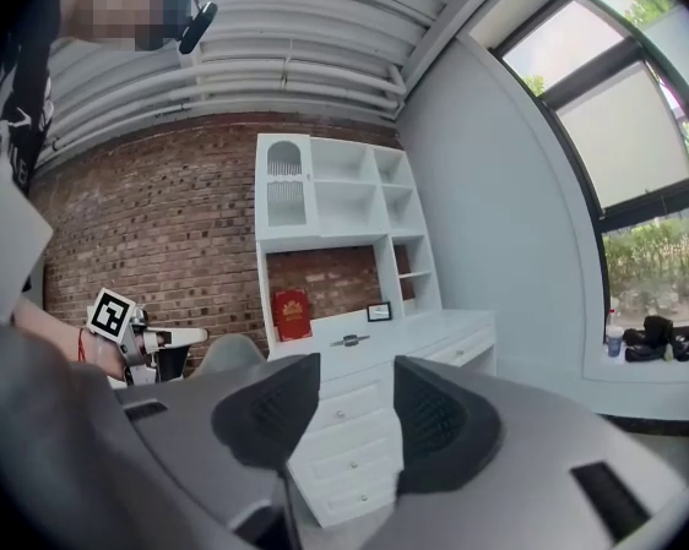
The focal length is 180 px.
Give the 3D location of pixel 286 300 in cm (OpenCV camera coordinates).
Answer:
(-31.6, 14.1, 97.9)

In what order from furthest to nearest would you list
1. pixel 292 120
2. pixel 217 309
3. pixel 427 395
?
1. pixel 292 120
2. pixel 217 309
3. pixel 427 395

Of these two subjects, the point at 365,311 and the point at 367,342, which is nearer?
the point at 367,342

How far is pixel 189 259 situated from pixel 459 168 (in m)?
1.86

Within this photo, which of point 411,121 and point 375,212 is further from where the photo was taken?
point 411,121

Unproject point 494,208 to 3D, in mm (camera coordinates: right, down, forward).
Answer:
(885, -384, 850)

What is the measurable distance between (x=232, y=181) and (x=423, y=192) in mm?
1464

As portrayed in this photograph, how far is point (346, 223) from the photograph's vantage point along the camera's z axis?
1.21m

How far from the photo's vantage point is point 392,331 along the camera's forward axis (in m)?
0.84

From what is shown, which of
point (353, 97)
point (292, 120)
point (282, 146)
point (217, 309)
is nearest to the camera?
point (282, 146)

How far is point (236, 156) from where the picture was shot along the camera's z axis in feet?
3.57

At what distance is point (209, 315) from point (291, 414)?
118.3cm

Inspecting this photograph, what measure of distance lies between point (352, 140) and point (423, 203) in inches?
33.80

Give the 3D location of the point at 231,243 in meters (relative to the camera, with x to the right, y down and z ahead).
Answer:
(-0.705, -0.190, 1.040)

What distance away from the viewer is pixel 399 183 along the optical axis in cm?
124.5

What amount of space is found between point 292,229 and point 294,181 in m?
0.27

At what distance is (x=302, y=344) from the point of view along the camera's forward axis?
2.801 feet

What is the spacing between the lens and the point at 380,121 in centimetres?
153.2

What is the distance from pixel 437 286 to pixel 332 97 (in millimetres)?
1745

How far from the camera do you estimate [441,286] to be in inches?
51.82

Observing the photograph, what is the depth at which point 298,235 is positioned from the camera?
847mm

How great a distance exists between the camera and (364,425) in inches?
19.42

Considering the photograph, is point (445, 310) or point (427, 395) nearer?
point (427, 395)
